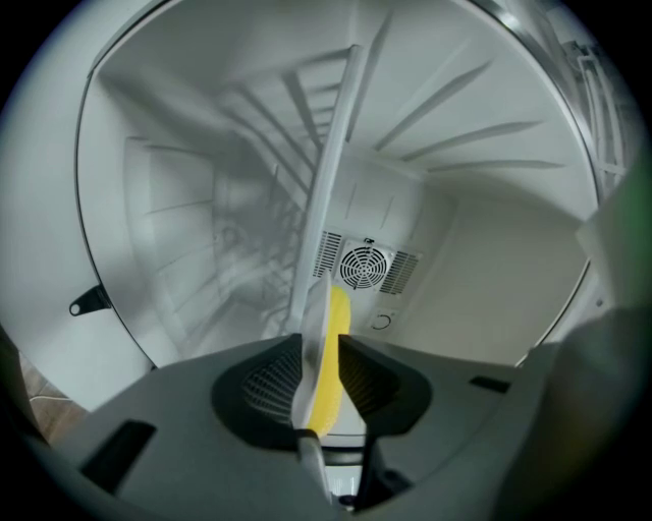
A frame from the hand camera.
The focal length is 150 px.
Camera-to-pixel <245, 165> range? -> 197 mm
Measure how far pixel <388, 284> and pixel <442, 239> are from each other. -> 128 mm
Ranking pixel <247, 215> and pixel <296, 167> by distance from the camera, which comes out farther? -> pixel <247, 215>
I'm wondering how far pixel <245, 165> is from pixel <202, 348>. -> 310 mm
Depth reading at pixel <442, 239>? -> 232 mm
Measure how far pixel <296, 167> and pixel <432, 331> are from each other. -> 340 mm
